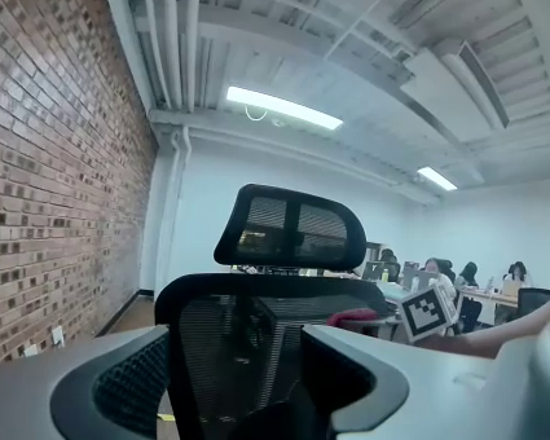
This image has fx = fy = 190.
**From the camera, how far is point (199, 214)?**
Approx. 103.3in.

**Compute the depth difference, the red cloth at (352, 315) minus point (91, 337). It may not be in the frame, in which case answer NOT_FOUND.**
Approx. -24.2in.

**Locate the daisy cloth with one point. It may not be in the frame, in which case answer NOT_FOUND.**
NOT_FOUND

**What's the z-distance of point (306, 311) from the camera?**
Approx. 15.2in.

